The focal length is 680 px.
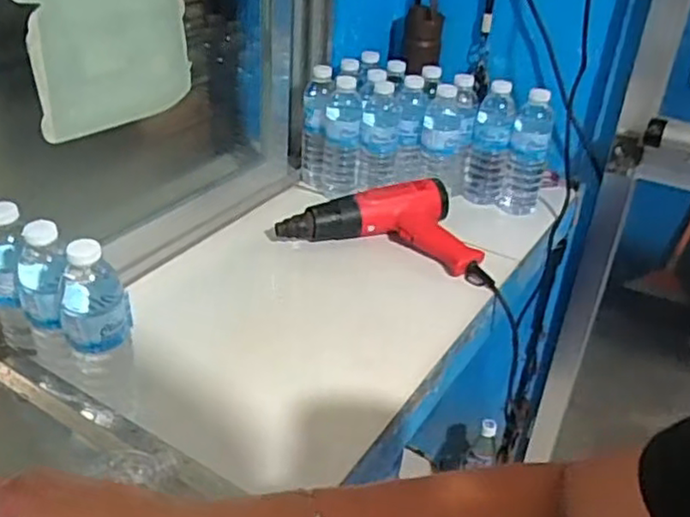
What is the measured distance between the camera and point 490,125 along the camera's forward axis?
3.601 ft

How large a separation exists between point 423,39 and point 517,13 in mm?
158

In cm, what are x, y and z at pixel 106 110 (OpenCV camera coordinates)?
(-28.9, -17.9, 80.6)

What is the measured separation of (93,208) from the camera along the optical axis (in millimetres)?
1074

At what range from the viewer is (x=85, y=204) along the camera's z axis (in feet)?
3.487

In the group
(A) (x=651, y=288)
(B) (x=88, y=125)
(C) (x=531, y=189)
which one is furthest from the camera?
(A) (x=651, y=288)

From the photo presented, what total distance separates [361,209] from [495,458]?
2.637ft

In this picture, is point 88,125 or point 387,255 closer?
point 88,125

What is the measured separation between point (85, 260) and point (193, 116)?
26.18 inches

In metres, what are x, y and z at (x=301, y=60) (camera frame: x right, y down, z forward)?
(-0.078, -0.351, 1.194)

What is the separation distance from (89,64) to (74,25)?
0.047m

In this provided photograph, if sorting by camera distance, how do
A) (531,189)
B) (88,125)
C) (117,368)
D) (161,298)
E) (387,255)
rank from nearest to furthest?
(117,368) < (88,125) < (161,298) < (387,255) < (531,189)

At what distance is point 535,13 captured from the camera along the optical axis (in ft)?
3.700

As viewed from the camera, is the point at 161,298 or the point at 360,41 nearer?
the point at 161,298

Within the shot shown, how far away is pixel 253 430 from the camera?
28.07 inches

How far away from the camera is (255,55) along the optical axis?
1190 millimetres

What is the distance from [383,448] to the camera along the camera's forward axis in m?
0.730

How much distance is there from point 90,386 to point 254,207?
49.0 centimetres

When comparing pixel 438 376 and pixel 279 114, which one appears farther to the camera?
pixel 279 114

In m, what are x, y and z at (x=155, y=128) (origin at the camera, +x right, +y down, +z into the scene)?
(-0.335, -0.230, 1.181)

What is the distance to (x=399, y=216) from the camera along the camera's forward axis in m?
1.014

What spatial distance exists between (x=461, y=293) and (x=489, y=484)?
22.37 inches

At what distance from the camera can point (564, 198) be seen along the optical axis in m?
1.224
